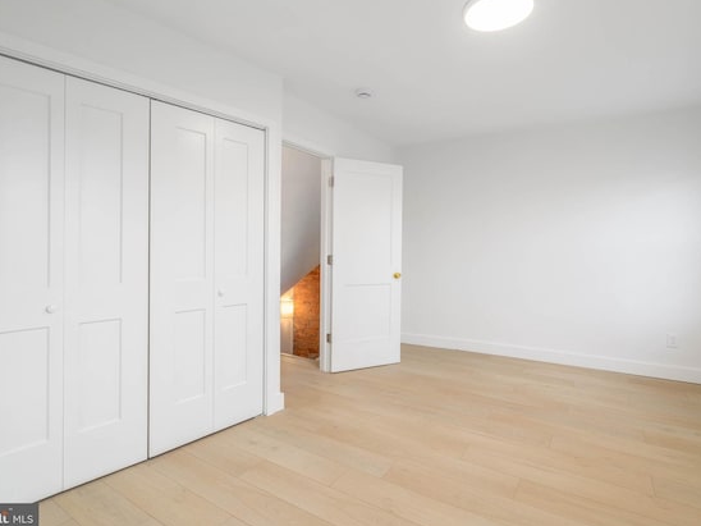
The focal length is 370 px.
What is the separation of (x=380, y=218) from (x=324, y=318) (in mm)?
1192

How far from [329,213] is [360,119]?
1043 millimetres

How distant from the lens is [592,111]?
344cm

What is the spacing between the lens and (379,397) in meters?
3.04

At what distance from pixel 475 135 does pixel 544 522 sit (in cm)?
383

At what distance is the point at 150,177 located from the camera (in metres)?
2.08

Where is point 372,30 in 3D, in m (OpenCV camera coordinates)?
(0.14, -1.39, 2.18)

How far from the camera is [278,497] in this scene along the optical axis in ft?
5.88

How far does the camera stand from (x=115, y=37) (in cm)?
192

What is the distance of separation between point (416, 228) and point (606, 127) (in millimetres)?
2288

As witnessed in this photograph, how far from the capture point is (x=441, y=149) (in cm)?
460

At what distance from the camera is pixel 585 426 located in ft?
8.22

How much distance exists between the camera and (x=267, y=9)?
6.60 feet

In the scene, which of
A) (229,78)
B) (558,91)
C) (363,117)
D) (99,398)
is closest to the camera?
(99,398)

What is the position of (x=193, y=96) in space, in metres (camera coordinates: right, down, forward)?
(-0.94, -1.00, 2.22)

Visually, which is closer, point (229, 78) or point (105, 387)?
point (105, 387)

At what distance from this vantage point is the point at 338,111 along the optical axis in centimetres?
356

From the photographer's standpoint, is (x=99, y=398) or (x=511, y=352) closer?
(x=99, y=398)

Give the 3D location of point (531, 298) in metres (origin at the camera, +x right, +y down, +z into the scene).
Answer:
(2.04, 0.40, 4.09)

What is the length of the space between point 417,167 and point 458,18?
9.12ft

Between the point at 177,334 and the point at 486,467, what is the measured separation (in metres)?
1.94

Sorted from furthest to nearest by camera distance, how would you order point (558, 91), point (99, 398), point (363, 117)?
point (363, 117) > point (558, 91) > point (99, 398)

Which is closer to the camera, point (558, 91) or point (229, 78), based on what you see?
point (229, 78)
